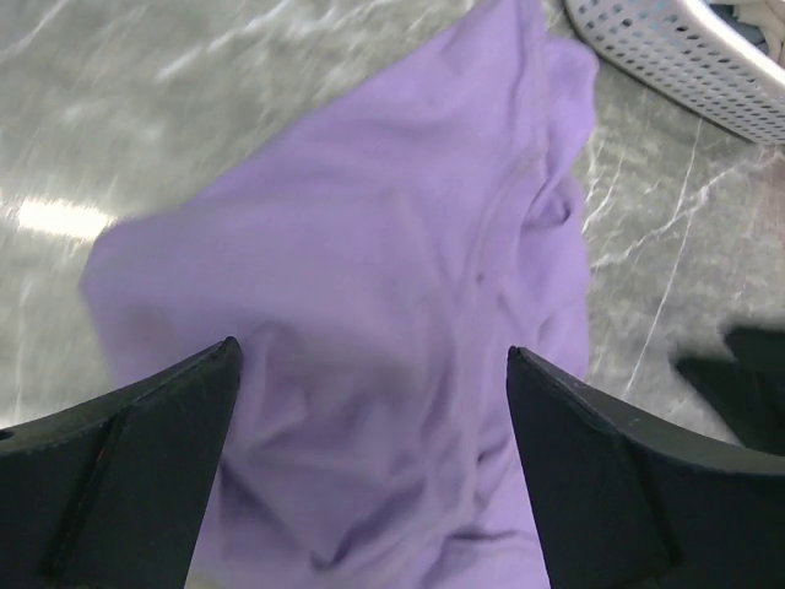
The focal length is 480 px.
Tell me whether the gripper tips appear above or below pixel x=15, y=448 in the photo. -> Above.
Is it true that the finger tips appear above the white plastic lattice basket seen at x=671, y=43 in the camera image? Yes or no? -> No.
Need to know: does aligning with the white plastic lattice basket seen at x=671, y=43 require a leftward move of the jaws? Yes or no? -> No.
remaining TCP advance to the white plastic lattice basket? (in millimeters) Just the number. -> 242
